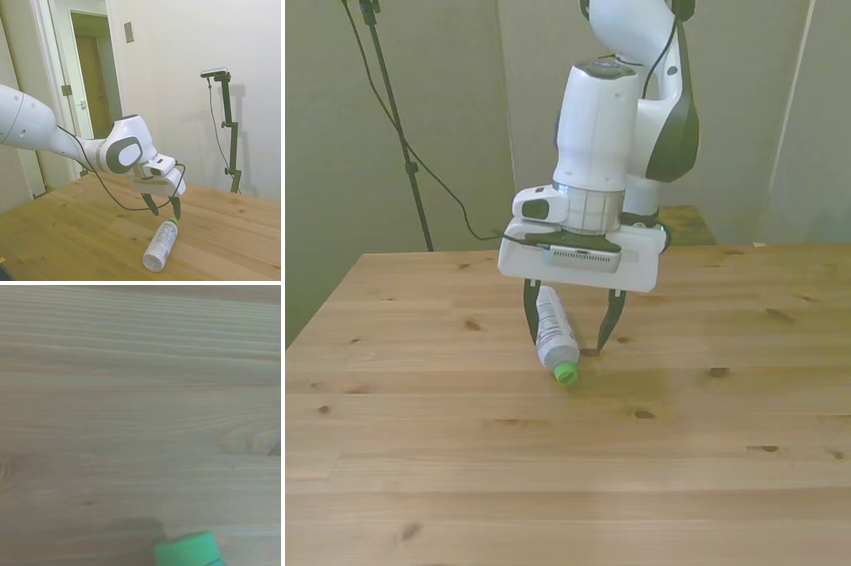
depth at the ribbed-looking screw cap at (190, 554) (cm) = 18.8
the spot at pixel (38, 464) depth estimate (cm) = 21.0
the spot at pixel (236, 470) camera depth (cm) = 23.0
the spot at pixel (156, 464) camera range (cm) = 22.2
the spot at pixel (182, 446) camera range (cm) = 22.8
